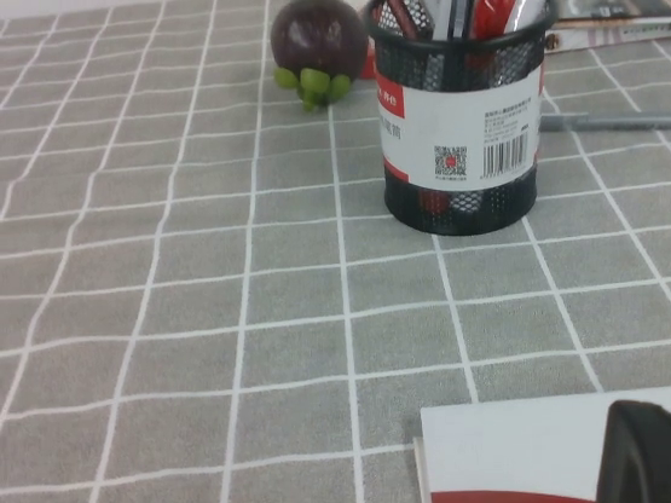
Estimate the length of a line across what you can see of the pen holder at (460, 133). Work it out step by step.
True size ≈ 7.8 cm
Edge pixels: (380, 117), (541, 117)
Size in pixels = 541 - 380 = 161 px
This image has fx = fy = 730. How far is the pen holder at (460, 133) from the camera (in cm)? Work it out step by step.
Depth = focal length × true size / size in pixels = 730 × 7.8 / 161 = 35.4 cm
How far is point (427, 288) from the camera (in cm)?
34.5
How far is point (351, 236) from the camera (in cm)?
38.2
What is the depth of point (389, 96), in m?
0.346
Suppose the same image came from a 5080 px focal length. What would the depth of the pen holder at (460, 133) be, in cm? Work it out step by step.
Depth = focal length × true size / size in pixels = 5080 × 7.8 / 161 = 246.1 cm
